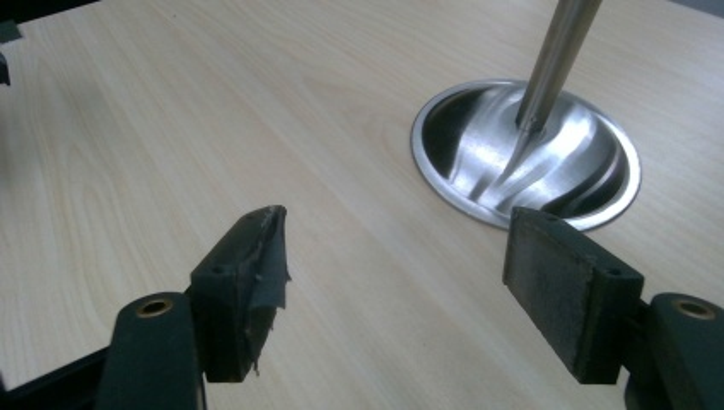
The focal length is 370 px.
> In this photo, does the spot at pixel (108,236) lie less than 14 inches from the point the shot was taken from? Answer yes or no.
Yes.
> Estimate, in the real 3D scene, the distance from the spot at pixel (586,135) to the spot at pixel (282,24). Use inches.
11.2
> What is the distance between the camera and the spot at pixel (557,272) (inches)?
3.1
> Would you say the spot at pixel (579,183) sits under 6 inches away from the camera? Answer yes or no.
No.
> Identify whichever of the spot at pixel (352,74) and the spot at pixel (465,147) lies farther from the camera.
spot at pixel (352,74)
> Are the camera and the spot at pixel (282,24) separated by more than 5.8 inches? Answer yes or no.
Yes.
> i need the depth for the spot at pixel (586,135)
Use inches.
9.6
